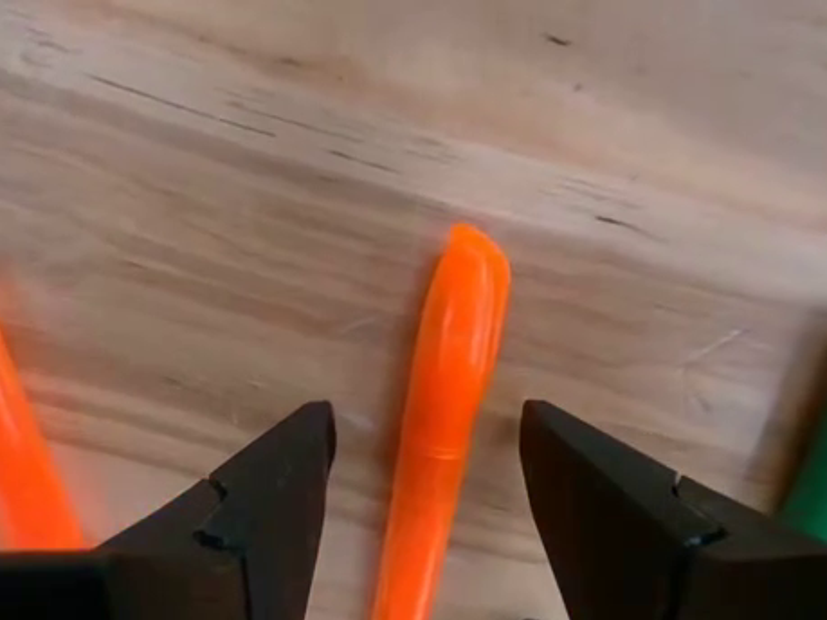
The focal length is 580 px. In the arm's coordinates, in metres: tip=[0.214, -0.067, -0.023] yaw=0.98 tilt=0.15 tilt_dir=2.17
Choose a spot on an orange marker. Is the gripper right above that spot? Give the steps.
Orange marker: at (462, 318)
Going straight down, the gripper lands at: (432, 424)
Offset right in the image ~ 0.003 m
Offset up in the image ~ 0.022 m
Image right, in the arm's axes = (cos(yaw), sin(yaw)) = (cos(0.98), sin(0.98)) = (0.557, 0.830)
Image up, in the arm's axes = (-sin(yaw), cos(yaw)) = (-0.830, 0.557)
Move = offset right * image right + offset up * image up = 0.003 * (0.557, 0.830) + 0.022 * (-0.830, 0.557) = (-0.017, 0.015) m
Target = tip + move = (0.214, -0.067) + (-0.017, 0.015) = (0.197, -0.052) m
Distance to move = sqrt((-0.017)**2 + 0.015**2) = 0.023 m
Lined up (within 0.02 m)? 0.023 >= 0.02, so no
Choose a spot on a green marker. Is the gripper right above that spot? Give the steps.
Green marker: at (826, 501)
Going straight down, the gripper lands at: (432, 424)
Offset right in the image ~ 0.075 m
Offset up in the image ~ -0.015 m
Image right, in the arm's axes = (cos(yaw), sin(yaw)) = (cos(0.98), sin(0.98)) = (0.557, 0.830)
Image up, in the arm's axes = (-sin(yaw), cos(yaw)) = (-0.830, 0.557)
Move = offset right * image right + offset up * image up = 0.075 * (0.557, 0.830) + (-0.015) * (-0.830, 0.557) = (0.054, 0.054) m
Target = tip + move = (0.214, -0.067) + (0.054, 0.054) = (0.268, -0.013) m
Distance to move = sqrt(0.054**2 + 0.054**2) = 0.076 m
Lined up (within 0.02 m)? 0.076 >= 0.02, so no
